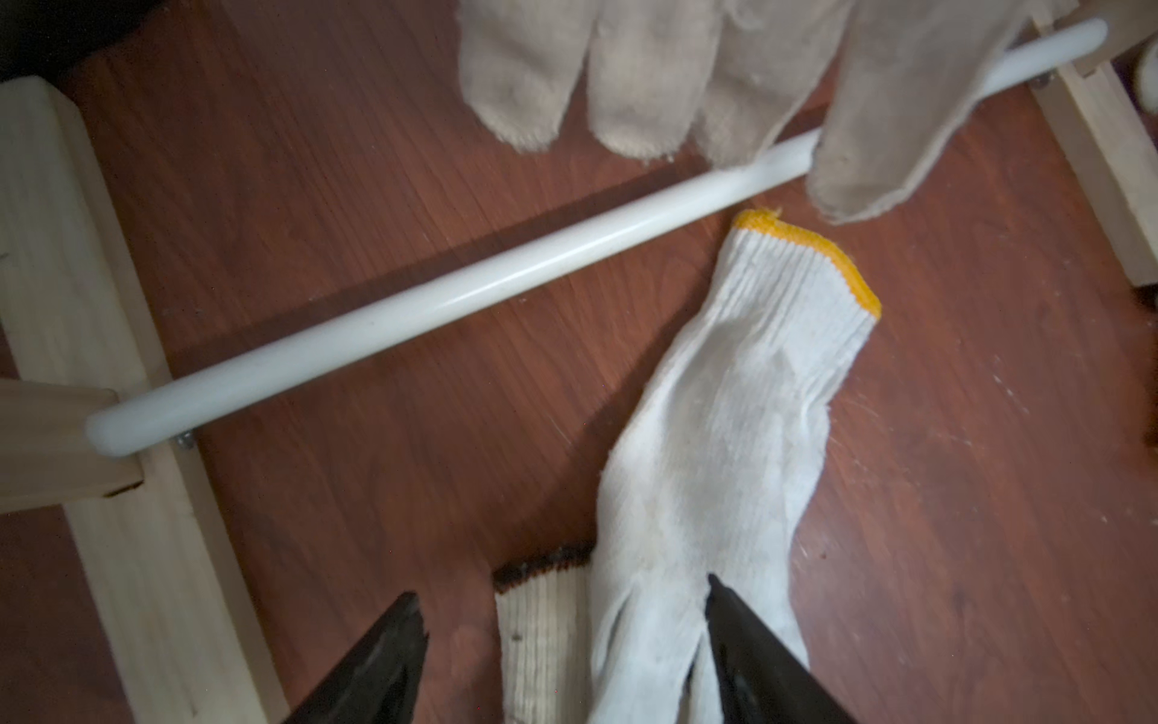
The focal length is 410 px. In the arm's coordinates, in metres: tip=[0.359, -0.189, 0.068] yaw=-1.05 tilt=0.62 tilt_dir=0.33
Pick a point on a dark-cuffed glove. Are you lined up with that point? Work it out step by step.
Dark-cuffed glove: at (539, 627)
Spot straight below the gripper: (553, 553)
Offset right in the image ~ -0.005 m
Offset up in the image ~ -0.018 m
Image right, in the arm's axes = (cos(yaw), sin(yaw)) = (cos(-1.05), sin(-1.05)) = (0.498, -0.867)
Image up, in the arm's axes = (-sin(yaw), cos(yaw)) = (0.867, 0.498)
Move = offset right * image right + offset up * image up = -0.005 * (0.498, -0.867) + (-0.018) * (0.867, 0.498) = (-0.018, -0.005) m
New position = tip + move = (0.359, -0.189) + (-0.018, -0.005) = (0.341, -0.194) m
Distance to move = sqrt((-0.018)**2 + (-0.005)**2) = 0.019 m
Lined up (within 0.02 m)? 0.019 < 0.02, so yes
